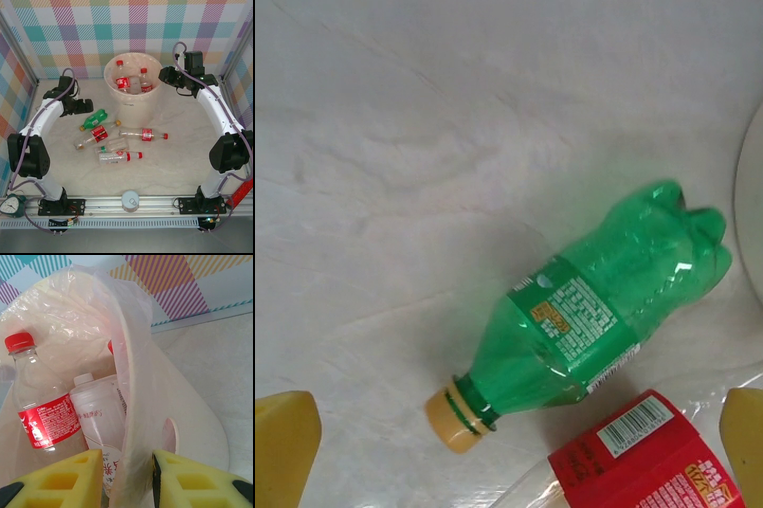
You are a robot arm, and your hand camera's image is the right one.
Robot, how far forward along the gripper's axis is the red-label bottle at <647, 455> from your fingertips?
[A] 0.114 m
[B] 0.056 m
B
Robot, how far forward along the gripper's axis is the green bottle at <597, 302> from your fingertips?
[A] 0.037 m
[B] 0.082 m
B
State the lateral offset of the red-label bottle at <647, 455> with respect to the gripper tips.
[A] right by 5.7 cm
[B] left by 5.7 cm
A
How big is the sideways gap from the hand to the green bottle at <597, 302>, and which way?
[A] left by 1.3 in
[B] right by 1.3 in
B
